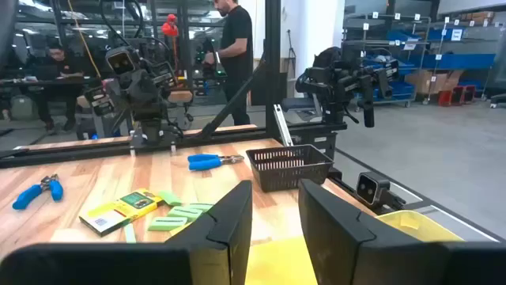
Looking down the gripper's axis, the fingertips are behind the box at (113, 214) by 254 millimeters.
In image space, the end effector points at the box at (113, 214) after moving down.
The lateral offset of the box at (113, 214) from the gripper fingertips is 242 millimeters to the left.
